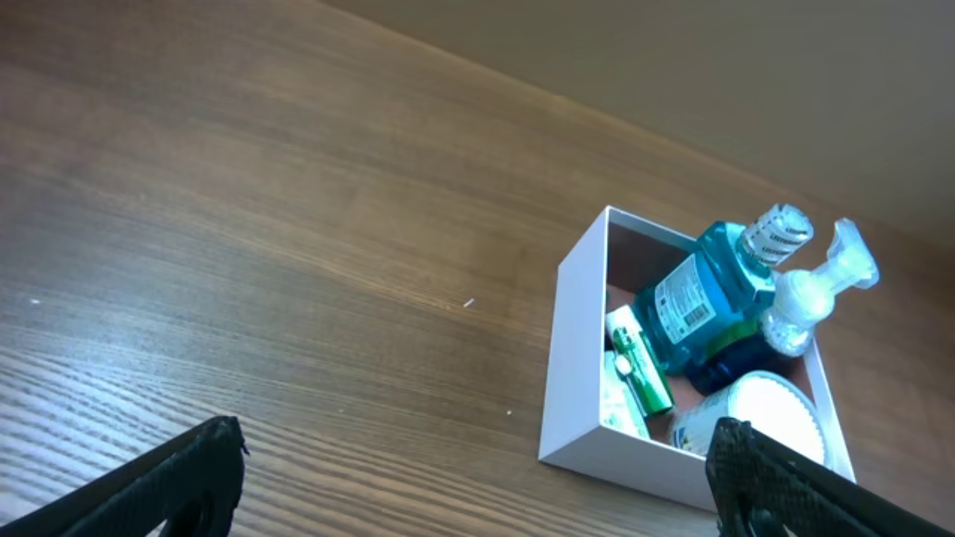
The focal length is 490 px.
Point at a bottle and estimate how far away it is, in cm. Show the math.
Location: (718, 290)
Edge pixels: (694, 249), (755, 314)
Span in pixels = sqrt((755 - 694)^2 + (314 - 249)^2) = 89 px
Real span: about 6.9 cm
Depth = focal length * real span / span in pixels = 490 * 6.9 / 89 = 38.0 cm
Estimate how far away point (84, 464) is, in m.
0.275
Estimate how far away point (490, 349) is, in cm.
39.9
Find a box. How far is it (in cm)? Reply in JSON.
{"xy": [628, 251], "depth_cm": 43.5}
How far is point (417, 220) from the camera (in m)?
0.453
